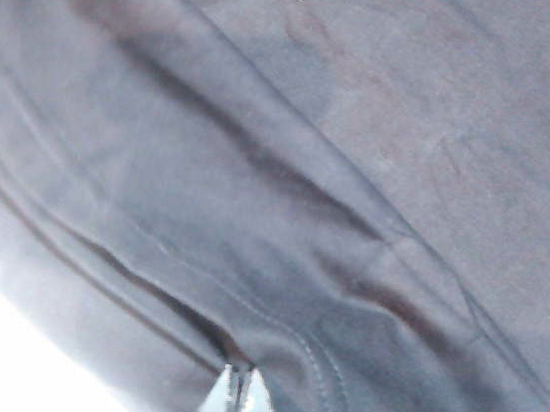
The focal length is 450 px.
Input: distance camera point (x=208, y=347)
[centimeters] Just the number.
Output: 14.6
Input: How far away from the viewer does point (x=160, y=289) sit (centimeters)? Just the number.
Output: 15.0
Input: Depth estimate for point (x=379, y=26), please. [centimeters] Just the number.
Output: 16.6
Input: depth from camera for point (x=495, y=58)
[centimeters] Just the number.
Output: 16.0
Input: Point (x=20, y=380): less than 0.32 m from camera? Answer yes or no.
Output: yes
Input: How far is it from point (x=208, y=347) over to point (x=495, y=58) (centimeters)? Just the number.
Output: 14.1
